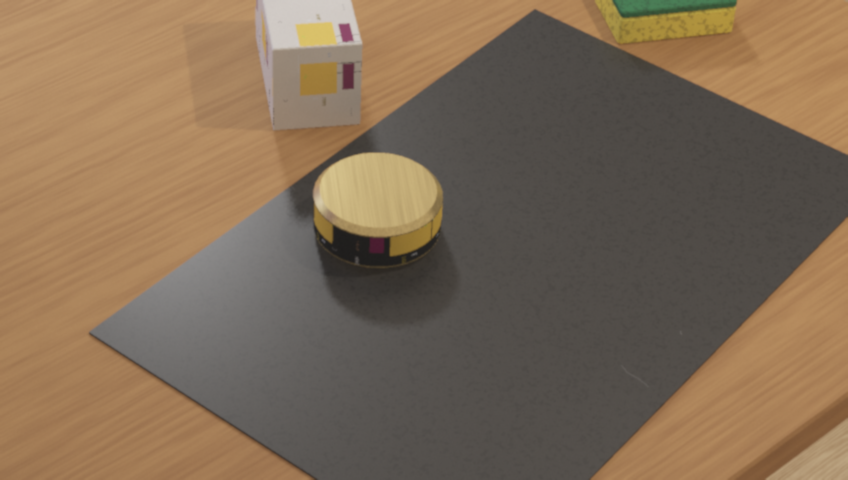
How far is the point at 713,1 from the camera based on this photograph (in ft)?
4.680

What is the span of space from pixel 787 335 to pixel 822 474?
2.991ft

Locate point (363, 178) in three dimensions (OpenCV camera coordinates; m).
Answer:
(-0.040, -0.041, 1.238)

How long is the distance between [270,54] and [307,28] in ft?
0.103

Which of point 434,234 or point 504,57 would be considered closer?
point 434,234

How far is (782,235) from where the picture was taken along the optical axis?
4.158ft

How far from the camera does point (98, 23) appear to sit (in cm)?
142.1

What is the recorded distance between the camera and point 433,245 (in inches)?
48.66

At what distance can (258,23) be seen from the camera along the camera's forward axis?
4.538 feet

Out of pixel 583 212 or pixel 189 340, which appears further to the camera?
pixel 583 212

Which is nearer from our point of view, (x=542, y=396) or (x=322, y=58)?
(x=542, y=396)

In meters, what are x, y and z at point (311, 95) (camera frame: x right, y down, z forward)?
(-0.079, -0.101, 1.317)

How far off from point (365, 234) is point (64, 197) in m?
0.217

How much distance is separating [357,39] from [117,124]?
0.600 ft

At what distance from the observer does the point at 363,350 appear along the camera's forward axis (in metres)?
1.166

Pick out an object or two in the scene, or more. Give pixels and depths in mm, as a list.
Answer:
- can (377,210): 1214 mm

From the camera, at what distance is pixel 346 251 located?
47.86 inches

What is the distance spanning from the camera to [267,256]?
1.228m
